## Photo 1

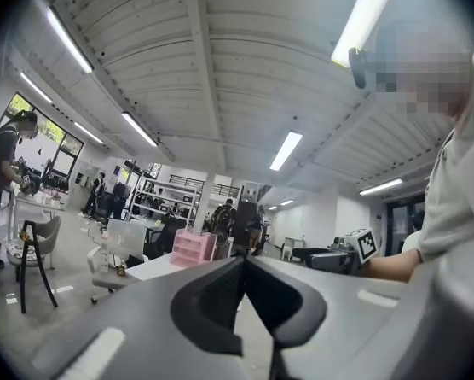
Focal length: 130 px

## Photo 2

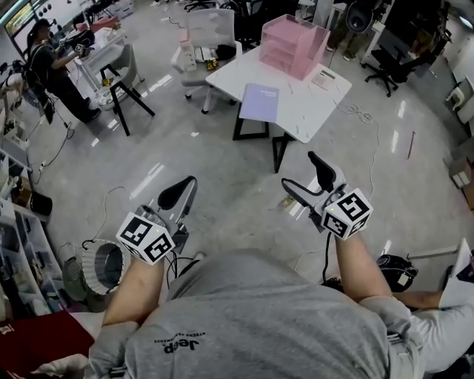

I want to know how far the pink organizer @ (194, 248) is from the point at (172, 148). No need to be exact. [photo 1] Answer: 12 ft
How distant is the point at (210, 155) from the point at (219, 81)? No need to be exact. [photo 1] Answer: 7 ft
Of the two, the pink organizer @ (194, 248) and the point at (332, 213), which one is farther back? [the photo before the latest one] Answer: The point at (332, 213)
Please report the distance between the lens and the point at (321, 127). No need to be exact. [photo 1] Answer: 6 ft
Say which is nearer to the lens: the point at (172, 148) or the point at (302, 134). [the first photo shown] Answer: The point at (302, 134)
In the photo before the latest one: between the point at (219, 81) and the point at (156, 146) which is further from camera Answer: The point at (156, 146)
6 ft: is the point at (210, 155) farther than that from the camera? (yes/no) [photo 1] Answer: Yes
